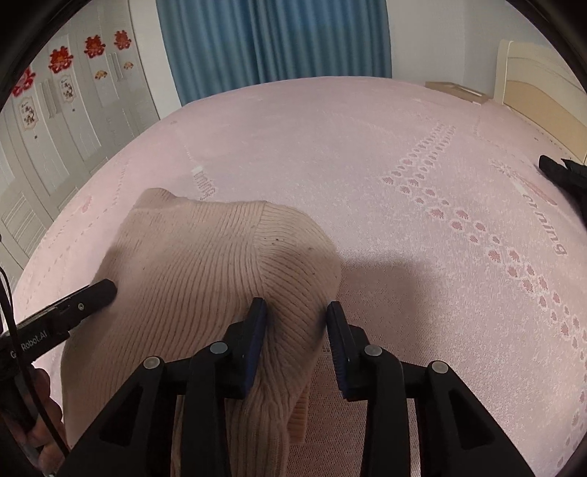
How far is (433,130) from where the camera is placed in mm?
363

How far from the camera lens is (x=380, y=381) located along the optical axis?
60mm

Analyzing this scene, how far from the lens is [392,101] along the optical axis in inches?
20.52

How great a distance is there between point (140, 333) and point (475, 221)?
316 mm

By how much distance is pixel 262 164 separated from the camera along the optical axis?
308mm

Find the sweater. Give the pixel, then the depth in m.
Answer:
(201, 264), 0.144 m

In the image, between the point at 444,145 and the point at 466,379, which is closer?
the point at 466,379

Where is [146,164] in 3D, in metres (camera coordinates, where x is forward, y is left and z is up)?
(0.420, 0.358, 0.200)

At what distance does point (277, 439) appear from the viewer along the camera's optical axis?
7.7cm

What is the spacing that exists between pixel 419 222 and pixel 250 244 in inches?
6.33

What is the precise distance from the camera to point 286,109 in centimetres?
50.9

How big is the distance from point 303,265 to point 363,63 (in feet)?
6.539

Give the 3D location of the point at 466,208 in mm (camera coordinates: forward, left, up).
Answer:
(204, -194, 47)

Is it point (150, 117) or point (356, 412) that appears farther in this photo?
point (150, 117)

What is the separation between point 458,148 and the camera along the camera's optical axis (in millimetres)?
305

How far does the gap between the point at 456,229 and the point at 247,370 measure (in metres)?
0.221

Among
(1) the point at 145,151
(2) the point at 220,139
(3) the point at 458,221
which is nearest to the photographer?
(3) the point at 458,221

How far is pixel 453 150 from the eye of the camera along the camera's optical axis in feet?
0.985
